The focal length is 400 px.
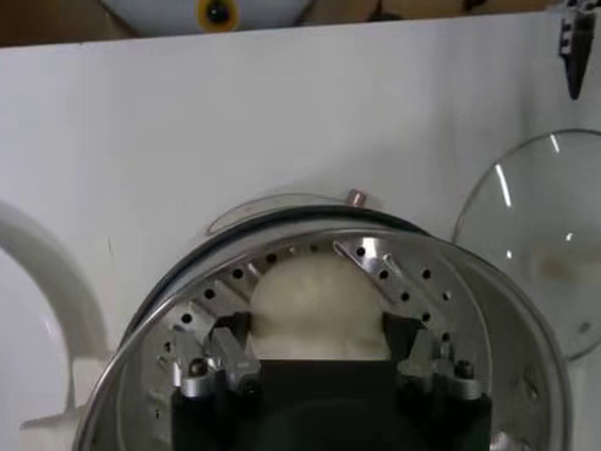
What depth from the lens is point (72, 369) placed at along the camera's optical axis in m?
0.400

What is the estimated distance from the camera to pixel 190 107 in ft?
1.244

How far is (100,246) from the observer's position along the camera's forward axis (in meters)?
0.387

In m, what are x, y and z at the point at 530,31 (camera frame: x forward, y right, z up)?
(0.426, 0.245, 0.207)

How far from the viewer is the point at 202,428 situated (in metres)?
0.130

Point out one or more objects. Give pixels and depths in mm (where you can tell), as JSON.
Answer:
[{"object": "perforated tray", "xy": [441, 287], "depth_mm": 293}, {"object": "baozi", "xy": [312, 300]}]

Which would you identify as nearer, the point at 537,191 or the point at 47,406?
the point at 47,406

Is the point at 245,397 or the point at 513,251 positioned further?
the point at 513,251

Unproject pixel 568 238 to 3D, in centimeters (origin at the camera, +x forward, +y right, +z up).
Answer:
(47.8, 32.1, -1.5)

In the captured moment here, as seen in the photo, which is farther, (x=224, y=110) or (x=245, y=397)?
(x=224, y=110)

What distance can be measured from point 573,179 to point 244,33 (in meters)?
0.402

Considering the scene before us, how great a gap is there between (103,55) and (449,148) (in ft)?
1.162

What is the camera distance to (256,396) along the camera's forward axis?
5.68 inches

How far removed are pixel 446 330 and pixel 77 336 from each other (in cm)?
34.9

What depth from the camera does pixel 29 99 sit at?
0.354m

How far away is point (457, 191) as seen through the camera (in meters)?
0.444

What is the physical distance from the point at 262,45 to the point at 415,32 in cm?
15.6

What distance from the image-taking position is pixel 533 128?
1.464 feet
